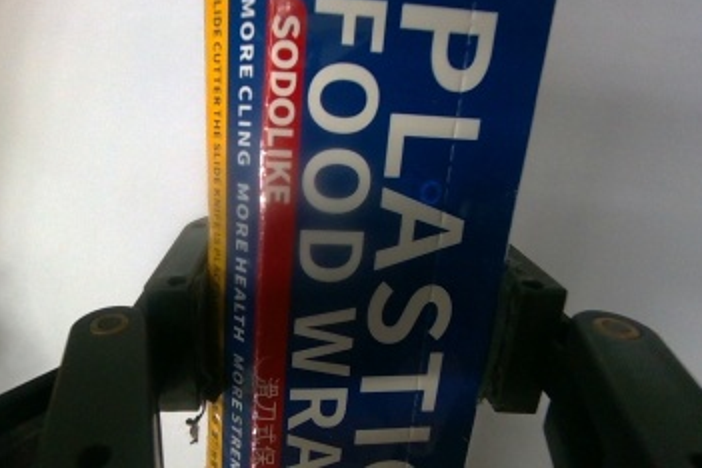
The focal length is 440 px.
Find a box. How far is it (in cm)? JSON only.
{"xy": [373, 83], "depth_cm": 6.6}
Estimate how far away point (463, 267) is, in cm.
7.5
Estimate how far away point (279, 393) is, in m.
0.079
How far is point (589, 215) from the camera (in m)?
0.167
